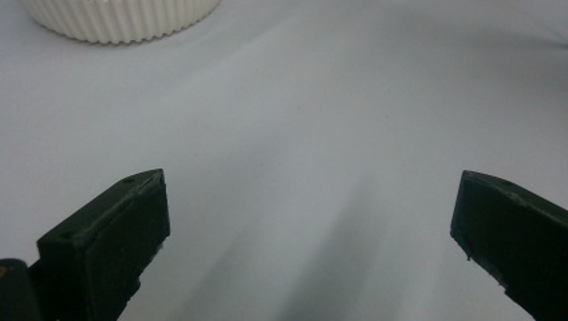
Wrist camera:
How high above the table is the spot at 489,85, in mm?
0 millimeters

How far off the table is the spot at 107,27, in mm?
18 millimeters

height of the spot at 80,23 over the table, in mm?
20 millimeters

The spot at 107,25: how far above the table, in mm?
19 millimeters

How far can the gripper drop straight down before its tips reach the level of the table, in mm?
38 millimeters

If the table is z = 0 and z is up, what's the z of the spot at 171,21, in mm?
15 millimeters

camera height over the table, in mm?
132 millimeters

